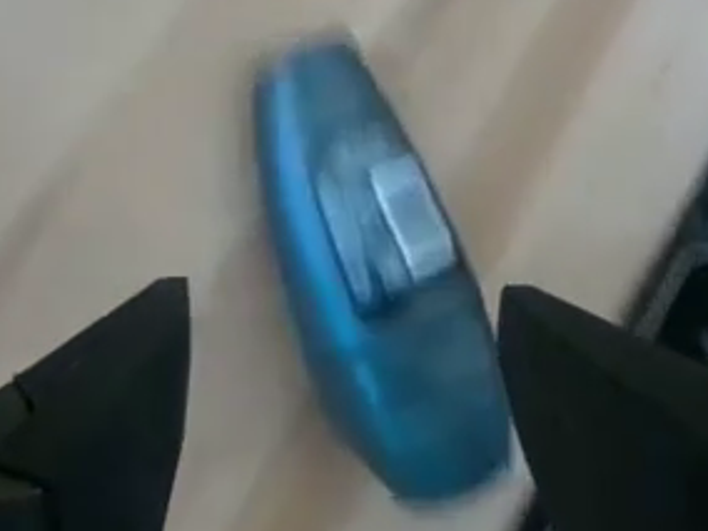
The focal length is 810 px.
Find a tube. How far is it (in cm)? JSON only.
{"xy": [380, 280], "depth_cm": 17.4}
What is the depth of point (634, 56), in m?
0.264
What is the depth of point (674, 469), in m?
0.068
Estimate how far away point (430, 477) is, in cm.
18.9
